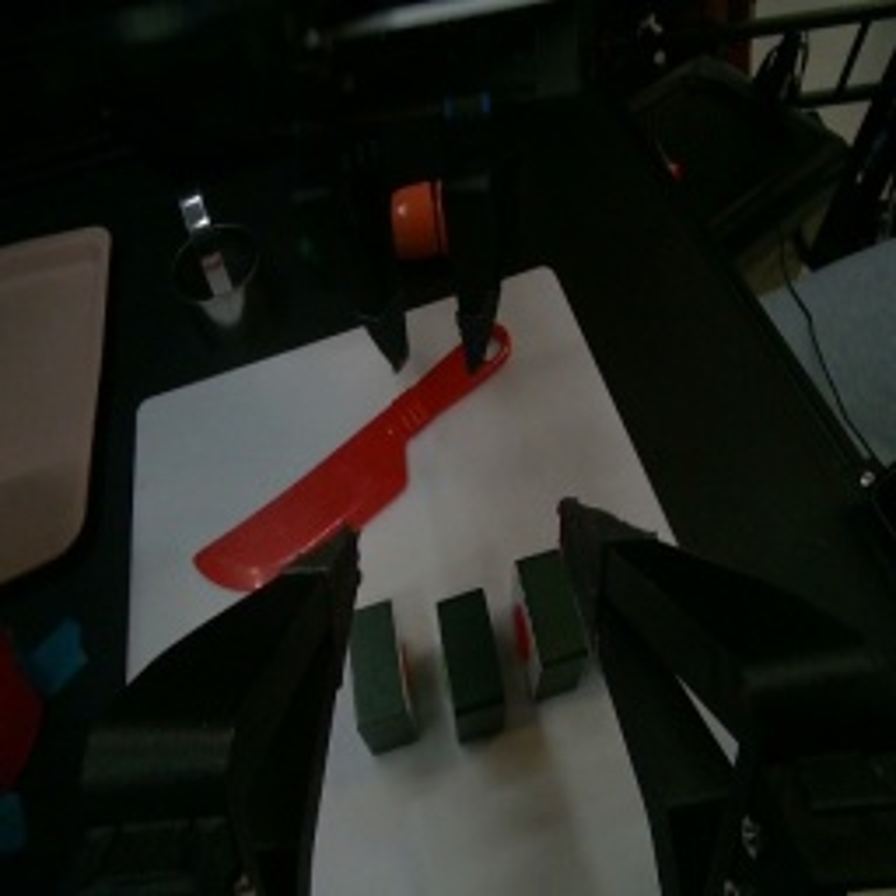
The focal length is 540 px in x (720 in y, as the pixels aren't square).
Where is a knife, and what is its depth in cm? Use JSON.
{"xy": [351, 498], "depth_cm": 28.6}
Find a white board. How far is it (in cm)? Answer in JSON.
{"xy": [264, 421], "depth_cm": 31.2}
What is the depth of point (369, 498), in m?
0.29
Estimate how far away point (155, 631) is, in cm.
26.4
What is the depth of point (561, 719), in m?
0.24
